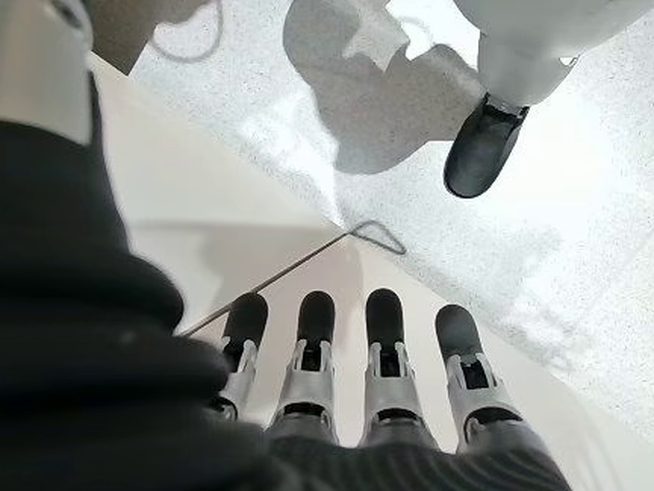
### Pick the farther one: the spot at pixel (576,444) or the pale floor seen at (642,179).
[A] the pale floor seen at (642,179) [B] the spot at pixel (576,444)
[A]

### Pick the farther one: the spot at pixel (471,300) or the spot at pixel (32,84).
[A] the spot at pixel (32,84) [B] the spot at pixel (471,300)
[B]

### Tell me the distance between the spot at pixel (576,444) and the pale floor seen at (642,179).
[A] 357 millimeters [B] 701 millimeters [C] 1376 millimeters
[A]

### what is distance of the spot at pixel (600,220) to the camera
[A] 576 millimeters [B] 968 millimeters
[A]

### Check: the spot at pixel (347,214) nearer than 1000 millimeters to camera?
[A] Yes [B] No
[A]

### Is the spot at pixel (559,100) more distant from the camera than 300 millimeters?
[A] Yes [B] No
[A]

### What's the distance to the spot at pixel (491,256) from the camera position?
[A] 287 millimeters [B] 2638 millimeters [C] 602 millimeters [D] 1260 millimeters
[C]

### Measure the straight-line distance from the spot at pixel (32,84) to the spot at pixel (600,220).
[A] 629 millimeters [B] 1153 millimeters
[A]

